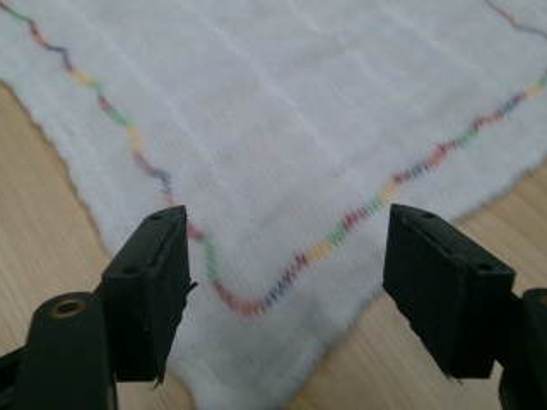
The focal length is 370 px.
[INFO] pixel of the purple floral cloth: Not in this picture
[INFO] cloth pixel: x=296, y=128
